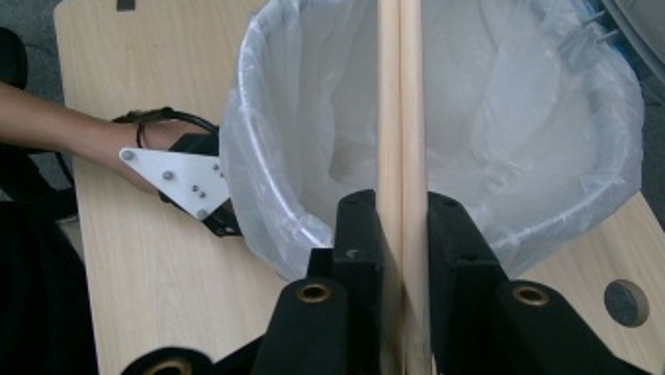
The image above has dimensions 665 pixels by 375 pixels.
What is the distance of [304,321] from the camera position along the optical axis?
0.205 ft

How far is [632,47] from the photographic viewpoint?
21.7cm

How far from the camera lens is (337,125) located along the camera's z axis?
381 mm

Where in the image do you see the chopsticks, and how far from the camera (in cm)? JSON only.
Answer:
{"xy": [399, 106], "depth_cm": 10.6}

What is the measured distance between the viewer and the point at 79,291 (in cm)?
48.0

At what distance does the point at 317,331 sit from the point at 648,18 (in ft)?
0.799

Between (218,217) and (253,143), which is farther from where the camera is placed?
(218,217)

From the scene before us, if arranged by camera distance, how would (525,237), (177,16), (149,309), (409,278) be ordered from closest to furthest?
1. (409,278)
2. (525,237)
3. (149,309)
4. (177,16)

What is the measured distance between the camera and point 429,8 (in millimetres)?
294

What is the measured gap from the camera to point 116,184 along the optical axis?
0.457m

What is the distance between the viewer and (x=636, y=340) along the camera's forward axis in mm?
414

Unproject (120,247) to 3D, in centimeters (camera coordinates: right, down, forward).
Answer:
(-21.2, 6.0, 43.4)

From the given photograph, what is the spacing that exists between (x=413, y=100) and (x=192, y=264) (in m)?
0.376

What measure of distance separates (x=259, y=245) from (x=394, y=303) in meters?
0.207

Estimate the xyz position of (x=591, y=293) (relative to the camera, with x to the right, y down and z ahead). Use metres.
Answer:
(0.272, 0.112, 0.429)

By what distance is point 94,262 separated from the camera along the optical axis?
42.7 cm

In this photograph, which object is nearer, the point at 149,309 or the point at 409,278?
the point at 409,278

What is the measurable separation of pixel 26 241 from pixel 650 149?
5.084 feet
